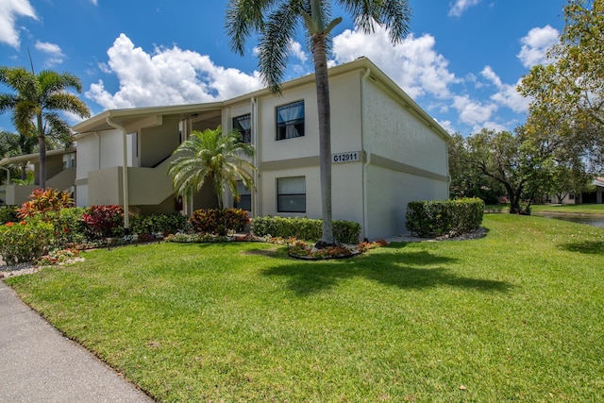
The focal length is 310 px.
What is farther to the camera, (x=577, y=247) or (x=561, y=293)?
(x=577, y=247)

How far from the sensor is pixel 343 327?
4.04 metres

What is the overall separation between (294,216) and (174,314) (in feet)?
26.8

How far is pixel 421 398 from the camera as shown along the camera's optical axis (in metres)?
2.64

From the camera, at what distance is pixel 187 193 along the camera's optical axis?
1183cm

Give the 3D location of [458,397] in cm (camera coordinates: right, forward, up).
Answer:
(132, 264, -166)

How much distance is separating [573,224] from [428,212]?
39.4 ft

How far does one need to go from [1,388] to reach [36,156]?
2627 cm

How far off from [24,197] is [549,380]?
28.5 m

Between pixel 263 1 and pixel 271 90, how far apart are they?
2.67m

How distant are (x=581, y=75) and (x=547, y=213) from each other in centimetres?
3167

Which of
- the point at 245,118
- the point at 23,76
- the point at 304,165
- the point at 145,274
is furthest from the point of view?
the point at 23,76

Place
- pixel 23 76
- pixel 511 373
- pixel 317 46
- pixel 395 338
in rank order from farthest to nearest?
pixel 23 76 → pixel 317 46 → pixel 395 338 → pixel 511 373

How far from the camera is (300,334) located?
385 centimetres

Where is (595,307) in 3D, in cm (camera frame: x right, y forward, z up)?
(433, 461, -156)

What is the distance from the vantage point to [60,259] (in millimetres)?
8594

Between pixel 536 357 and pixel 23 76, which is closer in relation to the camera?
pixel 536 357

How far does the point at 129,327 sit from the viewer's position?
4.19 meters

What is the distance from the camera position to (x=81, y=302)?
523 cm

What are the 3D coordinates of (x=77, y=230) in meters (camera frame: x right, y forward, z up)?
(-8.35, 11.62, -1.09)

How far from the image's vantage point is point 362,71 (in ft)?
35.9

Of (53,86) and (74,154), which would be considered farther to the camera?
(74,154)

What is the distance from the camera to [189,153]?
14.3m
